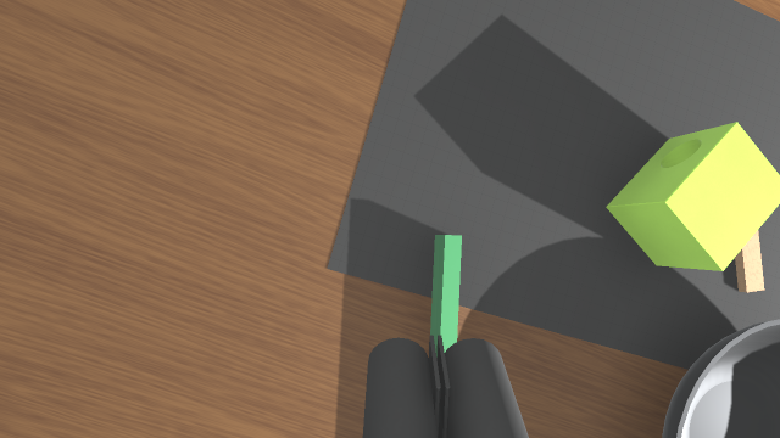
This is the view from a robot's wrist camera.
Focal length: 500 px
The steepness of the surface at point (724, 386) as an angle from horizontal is 1°.
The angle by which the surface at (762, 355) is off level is 36°.
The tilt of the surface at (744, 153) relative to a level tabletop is 0°.
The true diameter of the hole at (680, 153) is 25 mm.
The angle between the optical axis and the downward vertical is 12°.
